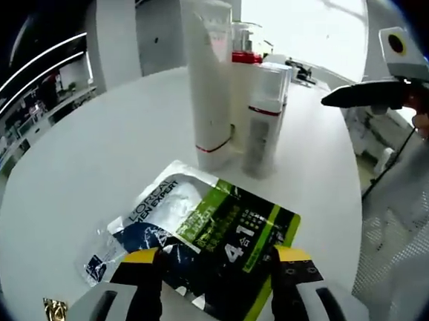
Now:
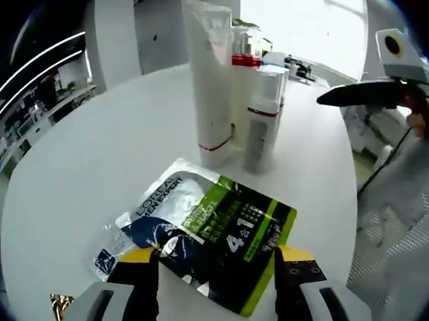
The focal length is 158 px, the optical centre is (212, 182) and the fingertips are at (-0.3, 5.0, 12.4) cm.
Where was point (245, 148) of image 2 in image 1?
[245, 150]
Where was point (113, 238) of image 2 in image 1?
[105, 243]
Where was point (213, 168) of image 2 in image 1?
[211, 171]
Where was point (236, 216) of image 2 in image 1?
[235, 223]
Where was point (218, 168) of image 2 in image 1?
[217, 171]
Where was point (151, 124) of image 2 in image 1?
[149, 125]
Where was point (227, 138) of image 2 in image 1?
[226, 139]
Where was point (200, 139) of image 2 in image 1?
[197, 140]
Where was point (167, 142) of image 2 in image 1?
[164, 144]
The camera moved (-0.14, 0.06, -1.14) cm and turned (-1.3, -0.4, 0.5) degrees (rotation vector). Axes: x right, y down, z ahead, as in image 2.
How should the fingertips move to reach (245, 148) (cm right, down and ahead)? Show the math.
In image 1: (245, 150)
Lens distortion: small
Corrected for the turn = (245, 150) rotated by (1.3, 0.4, -0.5) degrees = (246, 146)
Parallax in y = 146 - 148 = -2 px, too small to triangulate
Depth by eye ≈ 17.0 cm
Right of the camera ≈ 3.7 cm
Down from the camera ≈ -3.8 cm
Offset = (right, down, depth) - fingertips = (3.7, -3.8, 17.0) - (-0.3, 5.0, 12.4) = (4.0, -8.8, 4.6) cm
If I closed now, would that point be between the fingertips? no
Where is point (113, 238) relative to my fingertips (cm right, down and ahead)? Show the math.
In image 1: (105, 243)
Lens distortion: too large to triangulate
Depth by eye ≈ 13.8 cm
Right of the camera ≈ -10.7 cm
Down from the camera ≈ 6.0 cm
Offset = (right, down, depth) - fingertips = (-10.7, 6.0, 13.8) - (-0.3, 5.0, 12.4) = (-10.4, 1.0, 1.4) cm
If I closed now, would that point be between the fingertips? no
